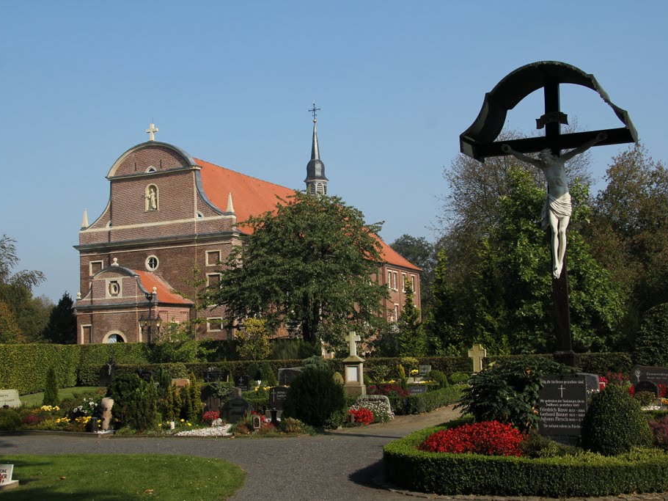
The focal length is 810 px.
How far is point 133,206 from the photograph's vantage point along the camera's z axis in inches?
1978

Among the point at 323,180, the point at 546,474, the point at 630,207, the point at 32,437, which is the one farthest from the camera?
the point at 323,180

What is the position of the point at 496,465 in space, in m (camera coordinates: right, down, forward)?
(2.09, 2.78, 10.47)

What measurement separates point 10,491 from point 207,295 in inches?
1185

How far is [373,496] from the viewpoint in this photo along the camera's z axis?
10.9m

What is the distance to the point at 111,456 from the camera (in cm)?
1511

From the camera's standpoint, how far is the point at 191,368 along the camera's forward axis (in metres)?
37.3

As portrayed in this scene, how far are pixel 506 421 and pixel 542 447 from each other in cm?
109

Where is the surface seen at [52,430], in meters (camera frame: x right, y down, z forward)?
(-7.05, 4.50, 20.11)

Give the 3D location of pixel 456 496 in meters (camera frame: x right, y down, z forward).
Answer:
(1.60, 3.21, 10.55)

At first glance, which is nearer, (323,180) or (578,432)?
(578,432)

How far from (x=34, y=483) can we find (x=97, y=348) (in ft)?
96.4

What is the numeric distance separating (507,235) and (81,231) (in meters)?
27.4

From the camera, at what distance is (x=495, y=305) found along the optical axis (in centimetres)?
3848

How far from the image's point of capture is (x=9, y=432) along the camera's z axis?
20.1m

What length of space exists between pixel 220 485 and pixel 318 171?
5874 cm

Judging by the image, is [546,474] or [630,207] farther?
[630,207]

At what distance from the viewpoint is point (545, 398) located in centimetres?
1186

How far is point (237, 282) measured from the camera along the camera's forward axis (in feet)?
131

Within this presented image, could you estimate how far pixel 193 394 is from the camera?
20954mm

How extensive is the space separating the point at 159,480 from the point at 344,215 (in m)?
29.5

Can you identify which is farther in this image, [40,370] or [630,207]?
[630,207]

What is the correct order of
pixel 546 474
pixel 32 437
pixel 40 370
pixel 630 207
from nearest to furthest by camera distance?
pixel 546 474 → pixel 32 437 → pixel 40 370 → pixel 630 207
